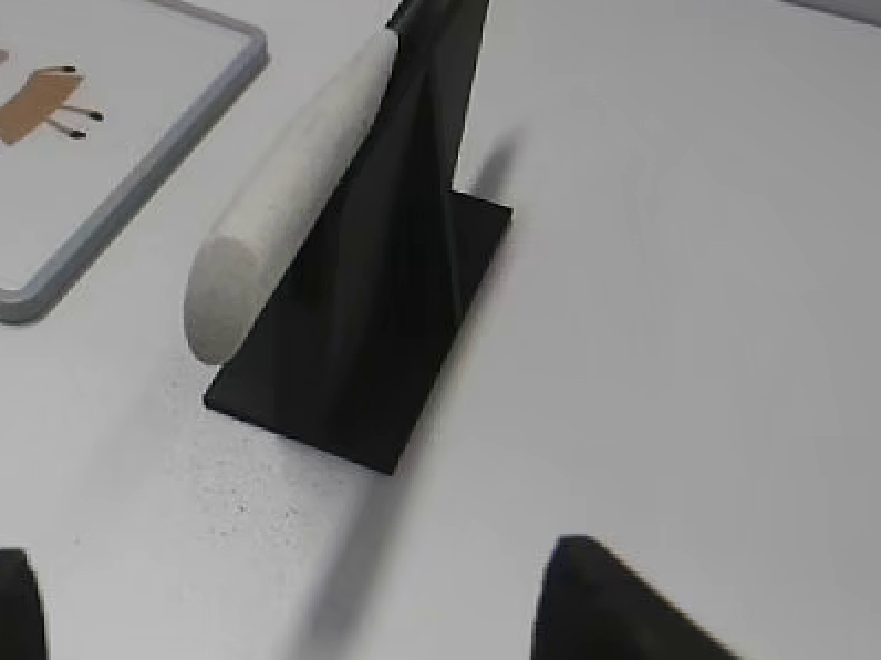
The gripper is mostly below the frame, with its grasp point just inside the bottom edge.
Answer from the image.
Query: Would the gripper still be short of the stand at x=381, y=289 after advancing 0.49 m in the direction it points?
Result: No
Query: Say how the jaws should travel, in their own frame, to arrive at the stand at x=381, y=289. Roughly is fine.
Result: Right: 0.04 m, then down: 0.06 m, then forward: 0.29 m
